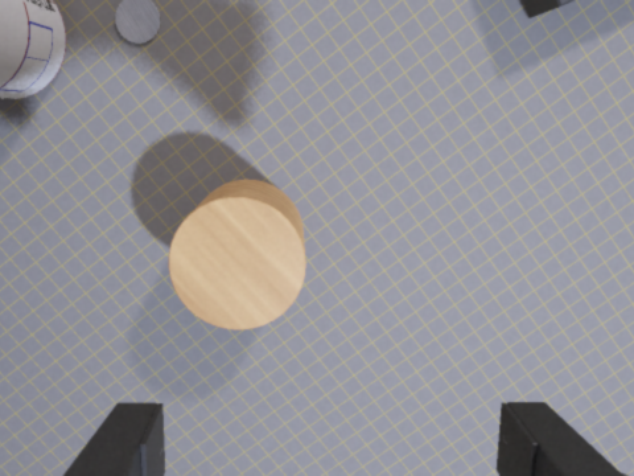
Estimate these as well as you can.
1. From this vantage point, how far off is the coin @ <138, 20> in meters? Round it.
About 0.27 m
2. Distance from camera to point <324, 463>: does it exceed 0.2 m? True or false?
True
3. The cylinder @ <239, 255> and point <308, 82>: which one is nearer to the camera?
The cylinder @ <239, 255>
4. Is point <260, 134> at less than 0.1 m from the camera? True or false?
False
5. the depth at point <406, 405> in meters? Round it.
About 0.31 m
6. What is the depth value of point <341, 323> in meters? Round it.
About 0.30 m
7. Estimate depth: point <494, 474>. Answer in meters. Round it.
About 0.32 m
